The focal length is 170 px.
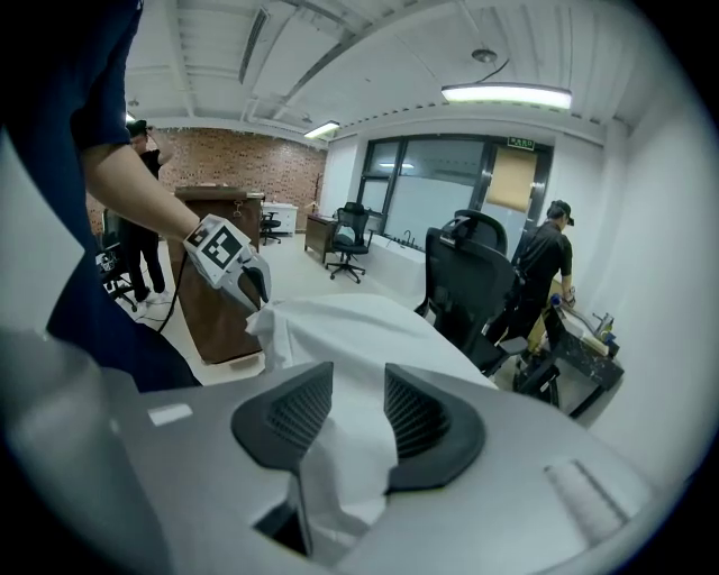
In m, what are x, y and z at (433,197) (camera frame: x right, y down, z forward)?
(1.214, -1.439, 2.560)

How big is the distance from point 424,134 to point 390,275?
2639 millimetres

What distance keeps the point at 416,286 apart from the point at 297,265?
184.6 centimetres

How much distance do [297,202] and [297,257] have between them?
211.1 centimetres

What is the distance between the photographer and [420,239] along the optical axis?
2.851m

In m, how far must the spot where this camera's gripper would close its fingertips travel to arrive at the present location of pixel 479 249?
0.586

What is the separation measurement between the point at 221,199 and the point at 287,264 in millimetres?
2147

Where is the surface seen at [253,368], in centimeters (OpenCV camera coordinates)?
(-73.4, 59.1, 96.7)

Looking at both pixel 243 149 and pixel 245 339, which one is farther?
pixel 243 149

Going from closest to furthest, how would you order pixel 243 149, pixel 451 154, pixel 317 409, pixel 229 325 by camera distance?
1. pixel 317 409
2. pixel 229 325
3. pixel 451 154
4. pixel 243 149

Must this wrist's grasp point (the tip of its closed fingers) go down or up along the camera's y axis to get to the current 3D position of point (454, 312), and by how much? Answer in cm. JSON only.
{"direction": "down", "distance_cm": 9.0}

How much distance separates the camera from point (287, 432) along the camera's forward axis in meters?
0.063

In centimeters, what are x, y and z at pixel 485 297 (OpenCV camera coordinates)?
(43.4, 5.2, 51.1)

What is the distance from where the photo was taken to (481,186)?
196.2 centimetres

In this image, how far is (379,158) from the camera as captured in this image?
323.4cm

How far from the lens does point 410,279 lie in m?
2.251

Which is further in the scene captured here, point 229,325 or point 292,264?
point 292,264

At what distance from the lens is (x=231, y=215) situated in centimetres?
55.4

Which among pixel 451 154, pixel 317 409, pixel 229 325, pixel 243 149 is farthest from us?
pixel 243 149

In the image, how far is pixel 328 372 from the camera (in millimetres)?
102

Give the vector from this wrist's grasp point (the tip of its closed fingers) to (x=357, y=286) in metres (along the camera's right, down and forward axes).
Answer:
(-0.039, 0.013, 2.281)

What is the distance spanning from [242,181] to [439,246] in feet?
14.570

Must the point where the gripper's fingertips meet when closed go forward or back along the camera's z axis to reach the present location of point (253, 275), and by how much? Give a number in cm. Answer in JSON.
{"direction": "forward", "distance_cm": 20.5}

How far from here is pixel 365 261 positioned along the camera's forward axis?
279.7 cm

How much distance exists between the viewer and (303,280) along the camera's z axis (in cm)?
222.5

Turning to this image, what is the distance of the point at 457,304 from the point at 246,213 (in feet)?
3.253
